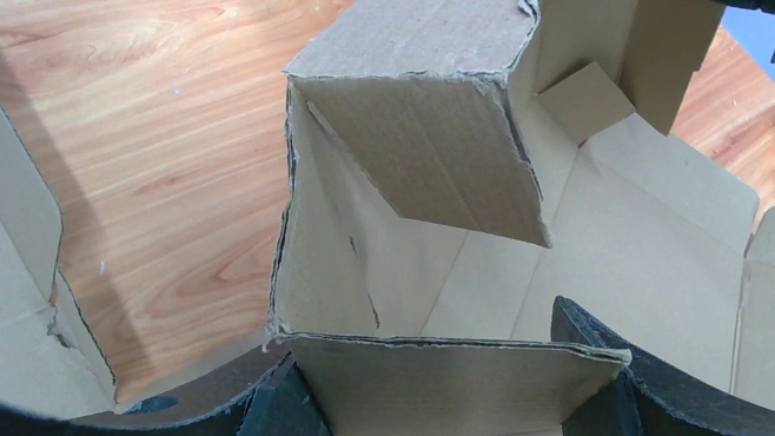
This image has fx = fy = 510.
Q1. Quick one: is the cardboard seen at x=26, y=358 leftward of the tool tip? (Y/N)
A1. Y.

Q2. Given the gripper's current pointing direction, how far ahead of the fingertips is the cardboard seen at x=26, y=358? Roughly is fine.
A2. 0.03 meters.

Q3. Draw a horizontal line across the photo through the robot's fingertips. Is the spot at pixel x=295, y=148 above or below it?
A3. Above.

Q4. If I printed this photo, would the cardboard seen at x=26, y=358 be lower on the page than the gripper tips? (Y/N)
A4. Y.

